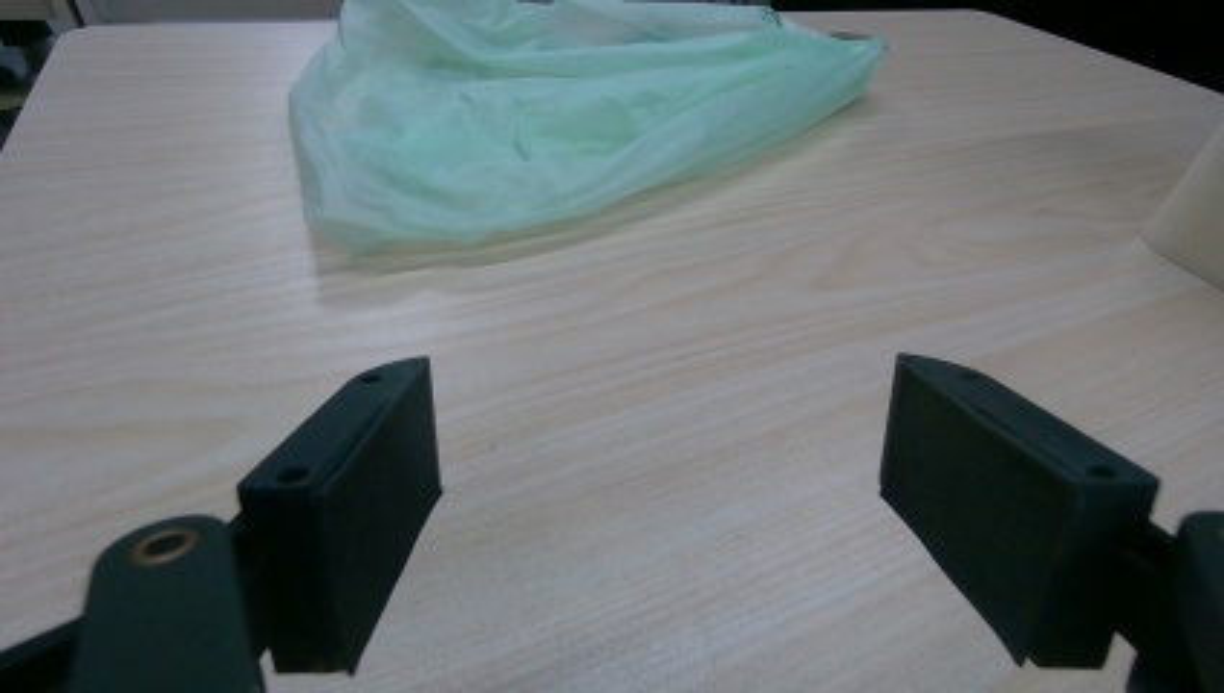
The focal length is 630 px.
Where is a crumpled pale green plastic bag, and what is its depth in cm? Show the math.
Pixel: (564, 99)
Edges: (293, 127), (806, 127)
Apparent size = 806 - 293 = 513 px
Physical size ≈ 26.2 cm
Distance = focal length · physical size / apparent size = 630 · 26.2 / 513 = 32.2 cm
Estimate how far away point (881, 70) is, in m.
0.467
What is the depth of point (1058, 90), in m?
0.475
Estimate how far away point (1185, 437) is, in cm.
20.7
